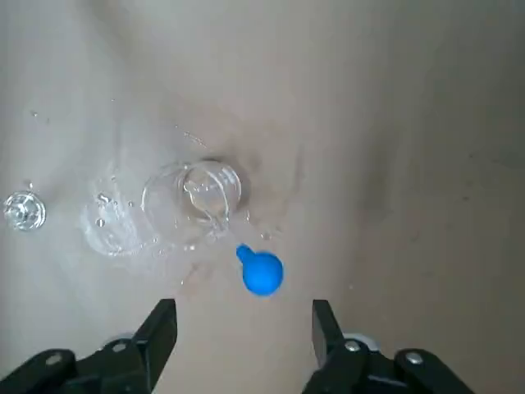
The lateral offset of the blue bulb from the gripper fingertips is 8 mm right.
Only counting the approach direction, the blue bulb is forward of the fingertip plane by 92 mm.
